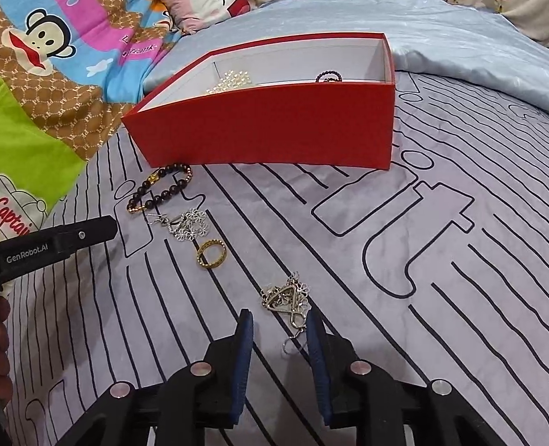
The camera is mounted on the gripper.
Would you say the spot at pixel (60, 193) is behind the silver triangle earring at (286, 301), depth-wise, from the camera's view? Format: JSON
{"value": true}

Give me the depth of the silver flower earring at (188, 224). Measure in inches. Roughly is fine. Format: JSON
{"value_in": 7}

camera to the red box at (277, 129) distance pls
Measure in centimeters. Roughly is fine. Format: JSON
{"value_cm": 18}

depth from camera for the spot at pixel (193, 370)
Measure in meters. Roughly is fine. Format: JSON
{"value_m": 0.07}

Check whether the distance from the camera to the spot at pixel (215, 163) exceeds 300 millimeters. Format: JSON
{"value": false}

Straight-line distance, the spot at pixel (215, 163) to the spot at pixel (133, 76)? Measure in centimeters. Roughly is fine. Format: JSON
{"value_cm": 40}

